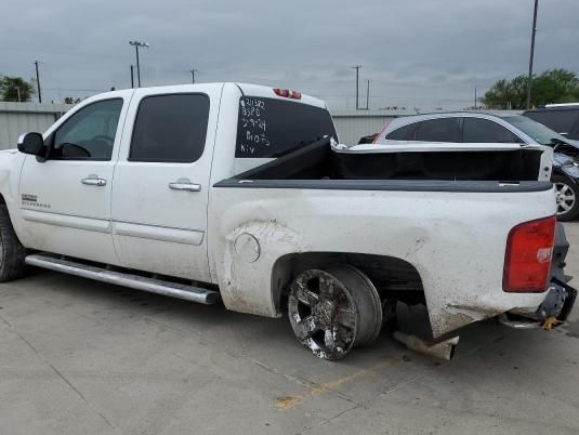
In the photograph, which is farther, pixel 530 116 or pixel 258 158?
pixel 530 116

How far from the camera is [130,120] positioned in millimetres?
4428

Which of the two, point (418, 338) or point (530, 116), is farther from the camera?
point (530, 116)

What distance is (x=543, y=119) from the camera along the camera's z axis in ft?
34.5

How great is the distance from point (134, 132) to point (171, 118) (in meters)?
0.36

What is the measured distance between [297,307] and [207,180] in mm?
1080

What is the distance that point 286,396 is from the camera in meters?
3.20

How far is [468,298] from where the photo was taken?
2.99 meters

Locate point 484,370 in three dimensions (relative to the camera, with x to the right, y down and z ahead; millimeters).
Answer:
(1234, 971, 3538)

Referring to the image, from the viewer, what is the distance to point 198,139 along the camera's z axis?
4.03m

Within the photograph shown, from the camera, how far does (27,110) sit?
1963cm

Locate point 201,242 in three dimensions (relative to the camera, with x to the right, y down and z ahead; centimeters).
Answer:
(-62, 18, 392)

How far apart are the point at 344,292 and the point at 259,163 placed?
49.3 inches

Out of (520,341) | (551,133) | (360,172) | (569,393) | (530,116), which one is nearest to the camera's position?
(569,393)

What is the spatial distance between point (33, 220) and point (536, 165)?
14.0 feet

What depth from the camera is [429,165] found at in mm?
4413

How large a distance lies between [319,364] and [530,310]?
1.36 meters

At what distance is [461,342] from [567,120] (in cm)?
780

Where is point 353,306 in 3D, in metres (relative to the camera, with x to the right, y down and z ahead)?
(0.39, 0.55, 3.44)

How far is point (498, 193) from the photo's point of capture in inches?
113

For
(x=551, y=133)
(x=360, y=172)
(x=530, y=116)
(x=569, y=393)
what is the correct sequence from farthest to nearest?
(x=530, y=116) > (x=551, y=133) > (x=360, y=172) > (x=569, y=393)

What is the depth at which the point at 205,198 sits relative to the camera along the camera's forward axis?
12.7 ft
